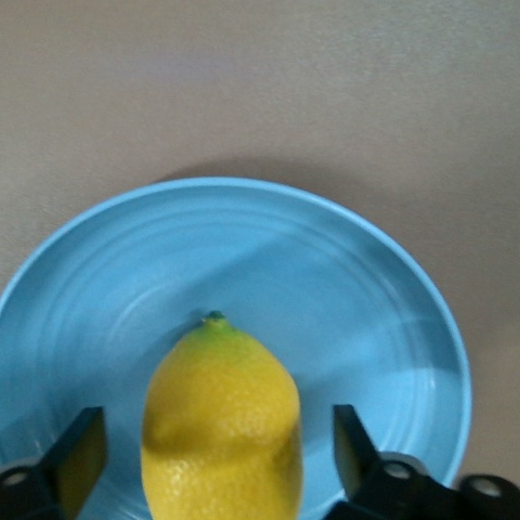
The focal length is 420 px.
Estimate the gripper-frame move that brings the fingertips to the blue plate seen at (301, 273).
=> Right by 0.033 m, up by 0.054 m and forward by 0.012 m.
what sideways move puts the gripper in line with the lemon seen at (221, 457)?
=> Right by 0.002 m.
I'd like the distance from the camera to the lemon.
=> 0.131 m.
